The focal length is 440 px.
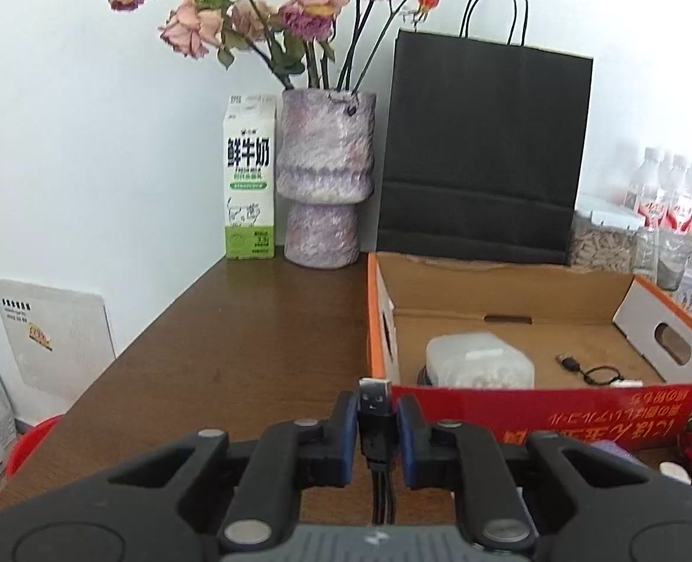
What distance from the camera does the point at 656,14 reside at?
1.570ft

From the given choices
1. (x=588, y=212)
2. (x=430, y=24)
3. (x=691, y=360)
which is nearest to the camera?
(x=691, y=360)

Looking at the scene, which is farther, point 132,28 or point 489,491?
point 132,28

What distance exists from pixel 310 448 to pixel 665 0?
0.809 meters

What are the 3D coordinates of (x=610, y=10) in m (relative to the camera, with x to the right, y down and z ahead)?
(0.399, -0.428, 0.499)

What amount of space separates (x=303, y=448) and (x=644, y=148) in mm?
729

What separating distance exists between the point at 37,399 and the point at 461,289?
124.0 cm

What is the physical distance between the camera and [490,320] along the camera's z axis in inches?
19.07

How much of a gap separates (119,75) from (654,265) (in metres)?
0.926

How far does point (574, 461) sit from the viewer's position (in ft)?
0.264

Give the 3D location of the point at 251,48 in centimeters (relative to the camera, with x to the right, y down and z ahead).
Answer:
(-12.2, -29.1, 49.0)

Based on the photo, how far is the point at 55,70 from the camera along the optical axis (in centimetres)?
67.2

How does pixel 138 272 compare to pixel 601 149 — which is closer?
pixel 601 149

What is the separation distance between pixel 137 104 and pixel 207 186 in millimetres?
209

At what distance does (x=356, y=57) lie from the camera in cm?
59.4

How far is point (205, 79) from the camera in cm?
64.8

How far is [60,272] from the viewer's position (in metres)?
0.849

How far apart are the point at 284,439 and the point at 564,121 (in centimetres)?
54.0

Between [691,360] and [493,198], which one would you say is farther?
[493,198]

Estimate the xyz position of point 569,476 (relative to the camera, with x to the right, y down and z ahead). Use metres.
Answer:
(0.042, 0.037, 0.070)

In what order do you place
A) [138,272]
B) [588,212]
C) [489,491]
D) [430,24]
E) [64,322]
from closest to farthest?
[489,491] < [588,212] < [430,24] < [138,272] < [64,322]

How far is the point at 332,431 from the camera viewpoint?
0.340 feet

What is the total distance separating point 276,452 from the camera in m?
0.085
